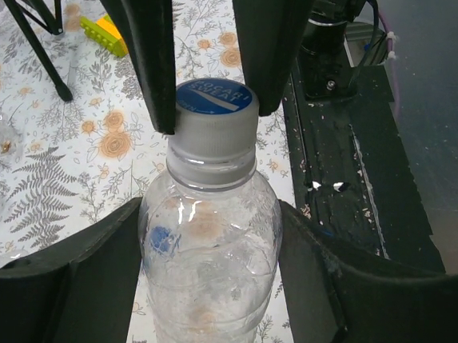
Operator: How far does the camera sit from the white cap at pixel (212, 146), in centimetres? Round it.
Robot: 9 centimetres, roughly.
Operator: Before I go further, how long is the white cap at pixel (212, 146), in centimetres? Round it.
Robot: Roughly 4 centimetres at its longest.
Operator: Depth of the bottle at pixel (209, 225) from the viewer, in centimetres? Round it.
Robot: Roughly 11 centimetres from the viewpoint.
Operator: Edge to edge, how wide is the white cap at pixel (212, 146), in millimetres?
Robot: That'd be about 25 millimetres.
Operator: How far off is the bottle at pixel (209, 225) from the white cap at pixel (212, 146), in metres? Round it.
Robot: 0.03 metres
